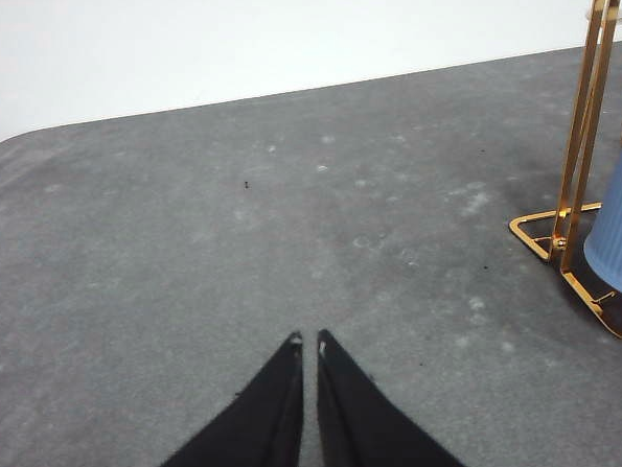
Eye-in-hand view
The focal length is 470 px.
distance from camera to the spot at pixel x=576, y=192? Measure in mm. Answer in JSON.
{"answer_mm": 278}

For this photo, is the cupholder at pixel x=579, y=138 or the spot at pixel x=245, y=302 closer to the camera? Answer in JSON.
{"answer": "cupholder at pixel x=579, y=138"}

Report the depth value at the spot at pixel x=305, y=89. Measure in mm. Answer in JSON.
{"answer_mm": 694}

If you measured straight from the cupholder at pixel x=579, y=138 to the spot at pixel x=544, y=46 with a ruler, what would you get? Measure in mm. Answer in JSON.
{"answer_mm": 525}

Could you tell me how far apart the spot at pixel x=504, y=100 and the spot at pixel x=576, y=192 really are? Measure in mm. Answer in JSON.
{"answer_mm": 326}

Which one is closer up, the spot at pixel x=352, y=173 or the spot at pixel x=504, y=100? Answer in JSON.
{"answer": "spot at pixel x=352, y=173"}

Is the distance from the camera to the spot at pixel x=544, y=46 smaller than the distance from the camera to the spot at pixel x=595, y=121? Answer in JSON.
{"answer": false}

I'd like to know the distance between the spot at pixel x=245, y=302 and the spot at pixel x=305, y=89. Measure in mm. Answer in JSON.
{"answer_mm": 455}

